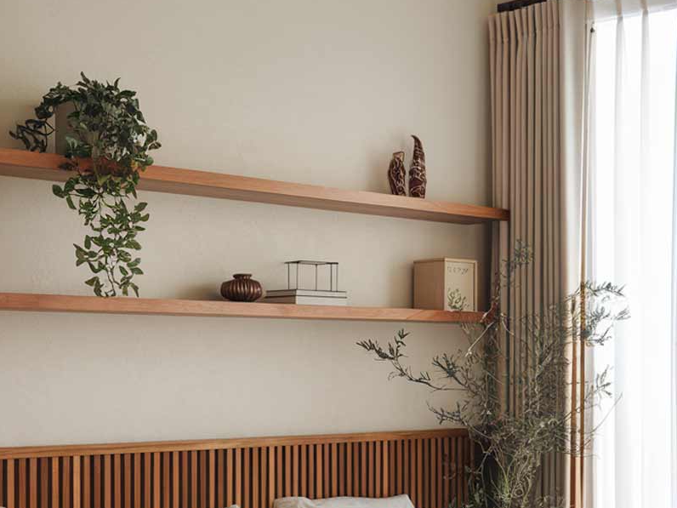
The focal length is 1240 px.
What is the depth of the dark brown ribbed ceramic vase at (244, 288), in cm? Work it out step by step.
Opposite edges: (219, 289), (263, 289)
Physical span: about 16.2 cm
Span in pixels = 263 - 219 = 44 px
Distance = focal length * physical span / span in pixels = 1240 * 16.2 / 44 = 456.5 cm
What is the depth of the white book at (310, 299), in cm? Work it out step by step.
Opposite edges: (264, 296), (347, 300)
Physical span: about 31.8 cm
Span in pixels = sqrt((347 - 264)^2 + (300 - 296)^2) = 83 px
Distance = focal length * physical span / span in pixels = 1240 * 31.8 / 83 = 475.1 cm
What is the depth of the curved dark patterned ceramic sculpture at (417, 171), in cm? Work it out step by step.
Opposite edges: (416, 135), (416, 198)
Physical span: about 27.1 cm
Span in pixels = 198 - 135 = 63 px
Distance = focal length * physical span / span in pixels = 1240 * 27.1 / 63 = 533.4 cm
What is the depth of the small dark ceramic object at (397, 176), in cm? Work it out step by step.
Opposite edges: (396, 151), (397, 196)
Physical span: about 18.9 cm
Span in pixels = sqrt((397 - 396)^2 + (196 - 151)^2) = 45 px
Distance = focal length * physical span / span in pixels = 1240 * 18.9 / 45 = 520.8 cm
